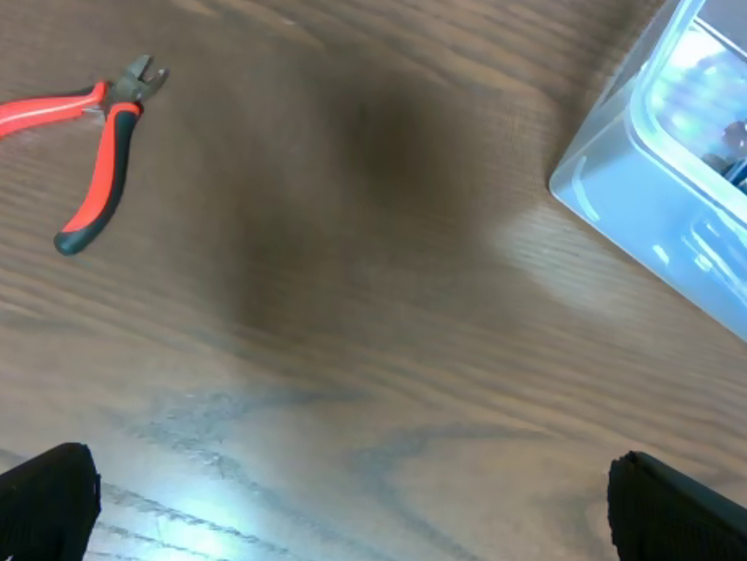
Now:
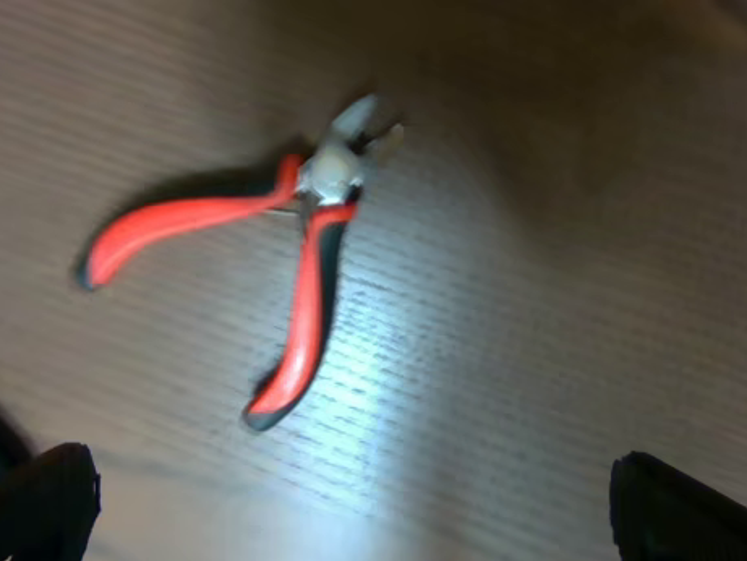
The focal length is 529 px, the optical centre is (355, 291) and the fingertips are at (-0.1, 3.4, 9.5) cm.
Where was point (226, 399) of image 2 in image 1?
[44, 247]
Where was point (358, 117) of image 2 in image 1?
[141, 65]
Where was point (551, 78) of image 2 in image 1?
[239, 57]
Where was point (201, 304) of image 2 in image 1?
[34, 178]
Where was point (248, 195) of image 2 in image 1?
[73, 101]
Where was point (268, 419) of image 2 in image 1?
[75, 240]
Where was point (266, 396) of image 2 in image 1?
[73, 219]
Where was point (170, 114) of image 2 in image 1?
[30, 69]
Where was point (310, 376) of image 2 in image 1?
[109, 210]
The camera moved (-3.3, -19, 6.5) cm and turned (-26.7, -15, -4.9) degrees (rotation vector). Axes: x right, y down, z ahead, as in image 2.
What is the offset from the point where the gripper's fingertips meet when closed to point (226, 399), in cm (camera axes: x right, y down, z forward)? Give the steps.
In image 1: (44, 247)
Lens distortion: small
Corrected for the turn = (44, 247) rotated by (26.7, 15, 4.9) degrees = (192, -35)
Parallax in y = -35 - 399 = -434 px
Pixels from centre = -35 - 291 = -326 px
Depth = (focal length * move down - pixels from centre * move ahead) / parallax = (529 * (-19) - (-326) * 6.5) / (-434) = (-10051 - (-2119)) / (-434) = -7932 / (-434) = 18.3 cm
Right of the camera = (x - centre x) * depth / focal length = (226 - 355) * 18.3 / 529 = -4.5 cm
Down from the camera = (y - centre y) * depth / focal length = (399 - 291) * 18.3 / 529 = 3.7 cm
From the fingertips = (right, down, depth) - fingertips = (-4.5, 3.7, 18.3) - (-0.1, 3.4, 9.5) = (-4.4, 0.3, 8.8) cm
Between the fingers? no
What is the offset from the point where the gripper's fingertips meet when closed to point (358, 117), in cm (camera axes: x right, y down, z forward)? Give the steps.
In image 1: (141, 65)
Lens distortion: small
Corrected for the turn = (141, 65) rotated by (26.7, 15, 4.9) degrees = (277, -315)
Parallax in y = -315 - 117 = -432 px
Pixels from centre = -315 - 291 = -606 px
Depth = (focal length * move down - pixels from centre * move ahead) / parallax = (529 * (-19) - (-606) * 6.5) / (-432) = (-10051 - (-3939)) / (-432) = -6112 / (-432) = 14.1 cm
Right of the camera = (x - centre x) * depth / focal length = (358 - 355) * 14.1 / 529 = 0.1 cm
Down from the camera = (y - centre y) * depth / focal length = (117 - 291) * 14.1 / 529 = -4.6 cm
From the fingertips = (right, down, depth) - fingertips = (0.1, -4.6, 14.1) - (-0.1, 3.4, 9.5) = (0.2, -8.0, 4.6) cm
Between the fingers? no
